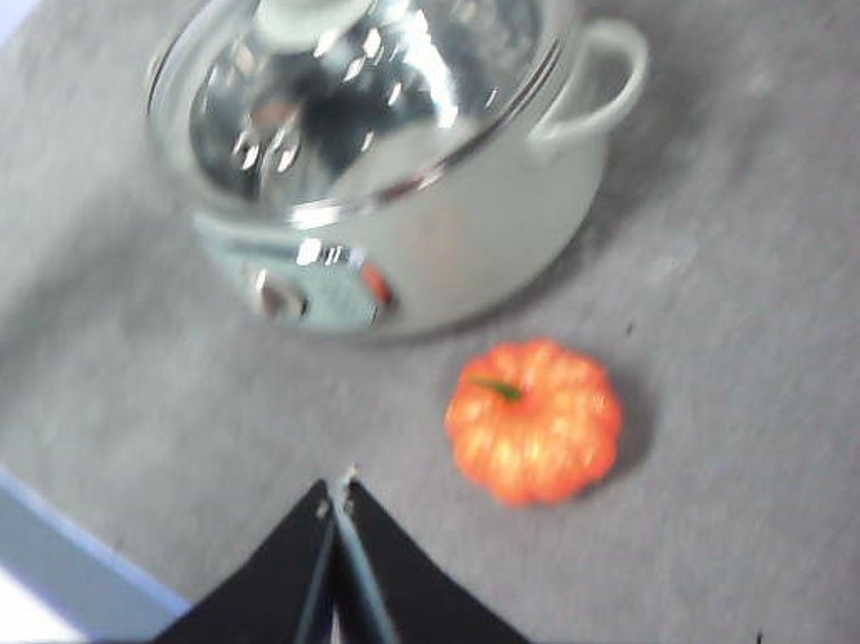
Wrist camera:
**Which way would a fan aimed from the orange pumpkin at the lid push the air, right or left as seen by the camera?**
left

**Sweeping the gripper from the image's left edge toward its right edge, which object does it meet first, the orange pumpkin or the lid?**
the lid

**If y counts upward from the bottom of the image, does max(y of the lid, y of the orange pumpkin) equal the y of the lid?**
yes

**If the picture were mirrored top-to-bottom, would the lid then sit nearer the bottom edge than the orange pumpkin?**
yes

